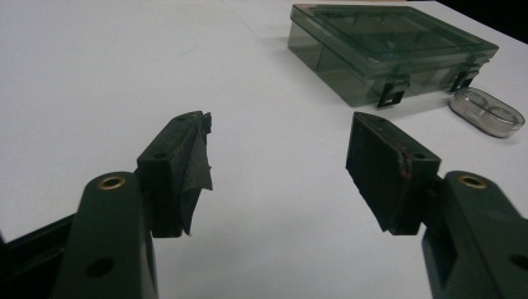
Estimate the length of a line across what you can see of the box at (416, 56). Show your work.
Physical span ≈ 20.8 cm
Edge pixels: (295, 54), (488, 58)
Span in the image = √((488 − 295)² + (58 − 54)²) = 193 px
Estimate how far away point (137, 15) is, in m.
0.319
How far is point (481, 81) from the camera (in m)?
0.350
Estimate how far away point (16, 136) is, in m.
0.167
